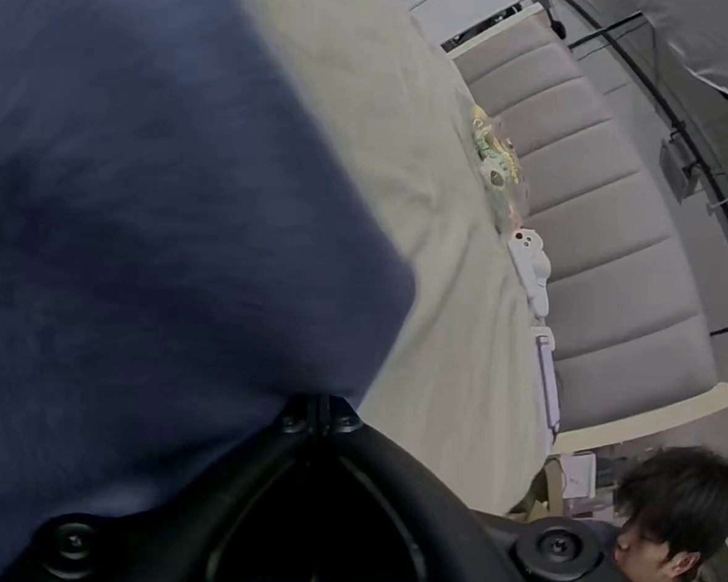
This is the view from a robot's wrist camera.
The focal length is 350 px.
- depth to point (x=427, y=67): 0.56 meters
- depth to point (x=395, y=11): 0.56 meters
- depth to point (x=591, y=154): 0.67 meters
- depth to point (x=460, y=37): 2.19 meters
- depth to point (x=507, y=484): 0.33 meters
- depth to point (x=554, y=149): 0.73 meters
